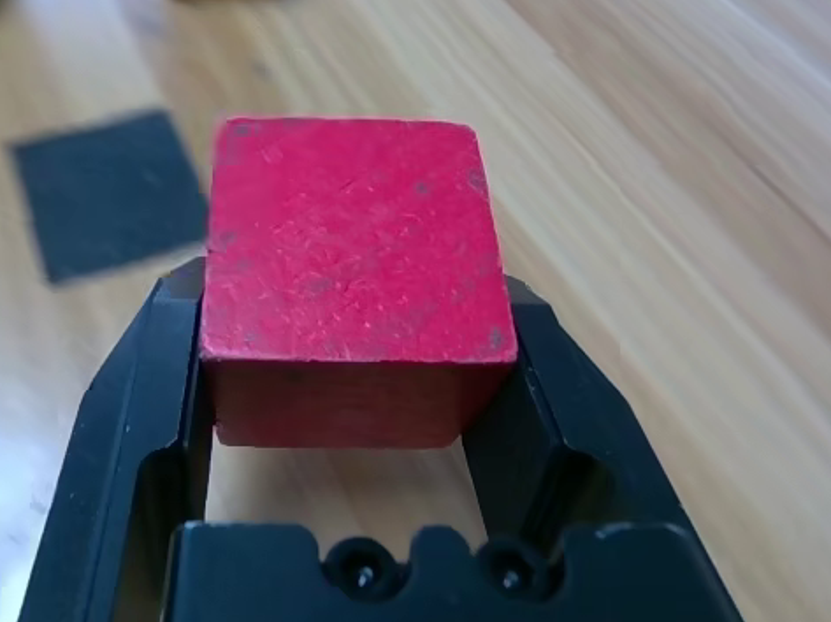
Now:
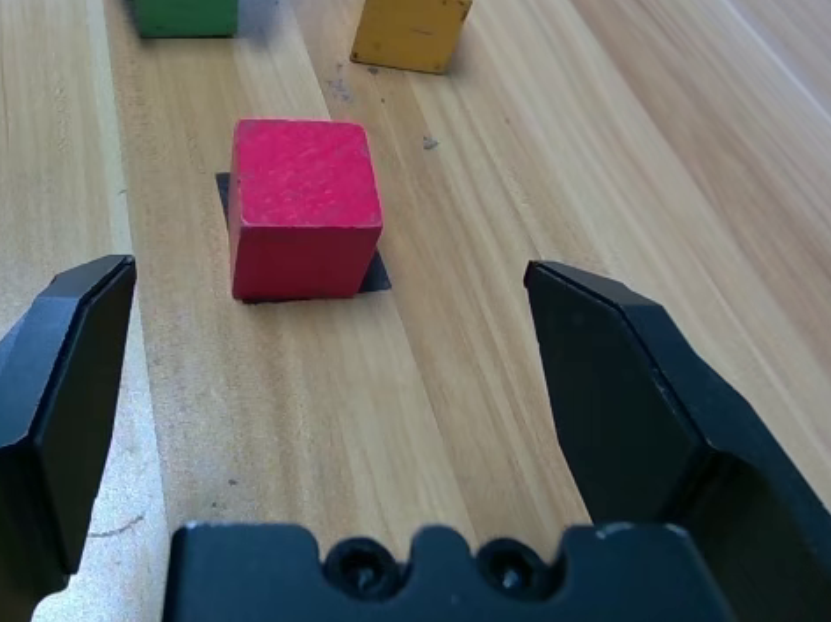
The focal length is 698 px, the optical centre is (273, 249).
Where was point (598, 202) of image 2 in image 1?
[460, 101]
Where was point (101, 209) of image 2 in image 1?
out of view
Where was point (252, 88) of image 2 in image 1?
[47, 42]
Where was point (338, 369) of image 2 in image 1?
hidden
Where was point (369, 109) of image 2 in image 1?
[188, 43]
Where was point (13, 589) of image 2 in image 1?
on the gripper
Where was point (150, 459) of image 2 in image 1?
out of view
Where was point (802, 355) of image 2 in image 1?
[705, 227]
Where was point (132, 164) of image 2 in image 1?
out of view
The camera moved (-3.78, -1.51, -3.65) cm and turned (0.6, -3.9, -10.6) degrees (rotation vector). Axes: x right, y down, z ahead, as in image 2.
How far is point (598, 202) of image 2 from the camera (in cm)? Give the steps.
Same point in image 1: (460, 101)
Lens distortion: small
With the camera's turn undone = (460, 101) rotated by (-0.6, 3.9, 10.6) degrees = (535, 147)
Disparity in x = 535 - 598 = -63 px
Pixels from centre = 535 - 273 = 262 px
Depth = (focal length × move right - pixels from centre × move ahead) / disparity = (698 × (-3.78) - 262 × (-3.65)) / (-63) = (-2638.44 - (-956.3)) / (-63) = -1682.14 / (-63) = 26.7 cm
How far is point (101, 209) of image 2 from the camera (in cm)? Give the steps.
Same point in image 1: out of view, so can't triangulate
Estimated depth ≈ 23.3 cm
